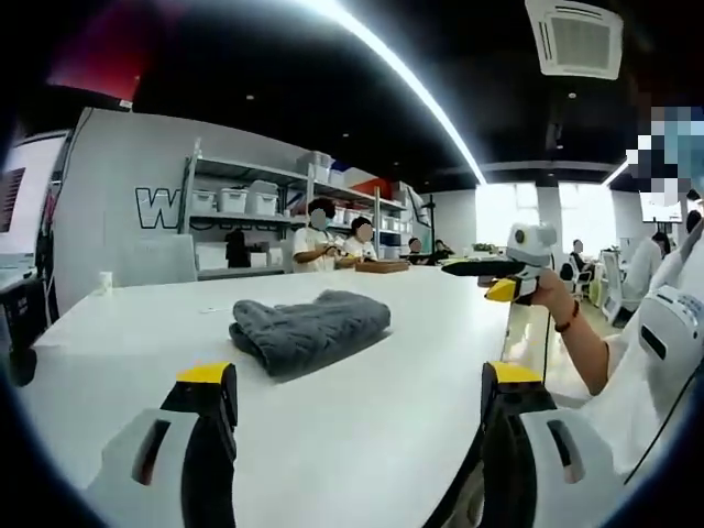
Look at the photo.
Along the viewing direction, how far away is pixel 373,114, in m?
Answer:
Approximately 2.730 meters
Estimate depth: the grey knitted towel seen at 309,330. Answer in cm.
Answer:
Approximately 28.9 centimeters
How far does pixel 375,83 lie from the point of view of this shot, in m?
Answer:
Approximately 2.054 meters
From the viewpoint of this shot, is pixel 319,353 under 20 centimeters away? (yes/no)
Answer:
No
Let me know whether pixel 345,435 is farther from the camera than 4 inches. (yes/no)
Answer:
Yes
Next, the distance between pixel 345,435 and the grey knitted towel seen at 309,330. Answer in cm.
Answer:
Approximately 15.4 centimeters
